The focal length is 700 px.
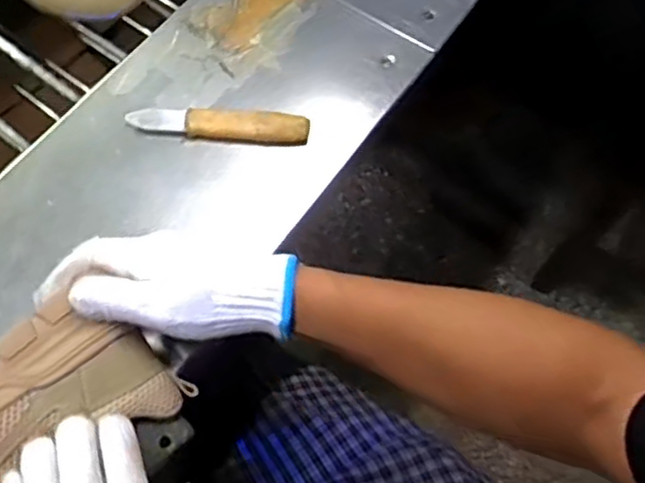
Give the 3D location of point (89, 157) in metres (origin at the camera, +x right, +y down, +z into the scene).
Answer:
(-0.206, -0.075, 0.589)

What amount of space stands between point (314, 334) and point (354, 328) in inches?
1.12

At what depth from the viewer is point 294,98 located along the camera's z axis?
64.8 centimetres

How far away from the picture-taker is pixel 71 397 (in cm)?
44.3

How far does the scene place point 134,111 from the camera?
60.9 centimetres

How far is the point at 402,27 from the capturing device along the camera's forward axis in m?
0.689

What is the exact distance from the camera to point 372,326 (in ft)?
1.594

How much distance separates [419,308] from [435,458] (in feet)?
0.727

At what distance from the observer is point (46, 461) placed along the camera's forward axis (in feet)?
1.390

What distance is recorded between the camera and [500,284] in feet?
4.752

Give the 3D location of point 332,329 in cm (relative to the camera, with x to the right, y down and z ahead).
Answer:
(0.4, 5.6, 49.4)

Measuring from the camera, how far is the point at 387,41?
0.670 m

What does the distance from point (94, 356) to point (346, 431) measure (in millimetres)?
301

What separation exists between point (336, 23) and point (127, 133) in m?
0.232

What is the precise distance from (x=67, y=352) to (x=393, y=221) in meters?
0.990

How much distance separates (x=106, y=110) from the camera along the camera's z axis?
0.608m

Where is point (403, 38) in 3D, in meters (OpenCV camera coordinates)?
(0.077, -0.199, 0.669)

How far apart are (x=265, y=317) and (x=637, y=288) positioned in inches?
40.59
